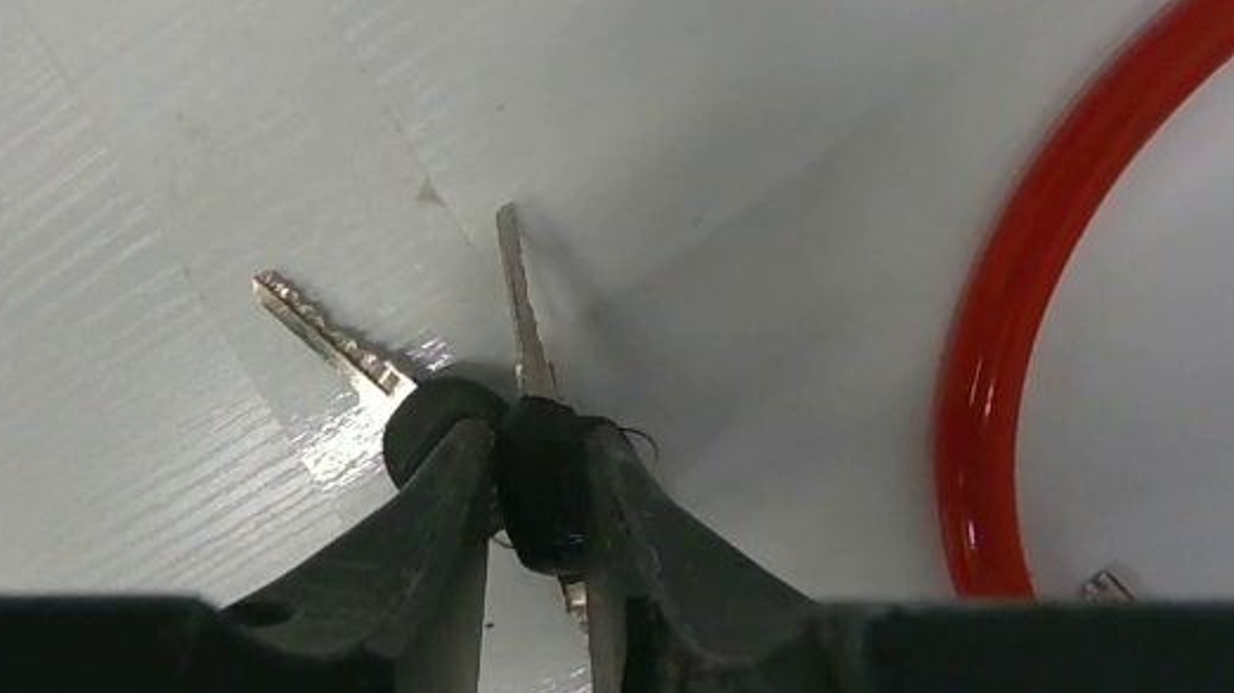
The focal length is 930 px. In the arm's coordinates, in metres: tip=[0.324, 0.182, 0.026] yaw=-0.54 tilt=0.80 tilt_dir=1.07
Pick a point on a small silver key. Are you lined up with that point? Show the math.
Small silver key: at (381, 381)
Where the gripper would land, going straight down: (535, 447)
Offset right in the picture ≈ -0.030 m
Offset up in the picture ≈ 0.009 m
Picture right, in the arm's axes = (cos(yaw), sin(yaw)) = (cos(-0.54), sin(-0.54)) = (0.858, -0.514)
Picture up, in the arm's axes = (-sin(yaw), cos(yaw)) = (0.514, 0.858)
Move = offset right × picture right + offset up × picture up = -0.030 × (0.858, -0.514) + 0.009 × (0.514, 0.858) = (-0.021, 0.023) m
New position = tip + move = (0.324, 0.182) + (-0.021, 0.023) = (0.303, 0.205) m
Distance to move = √((-0.021)² + 0.023²) = 0.031 m
Lined up (within 0.02 m)? 0.031 ≥ 0.02, so no
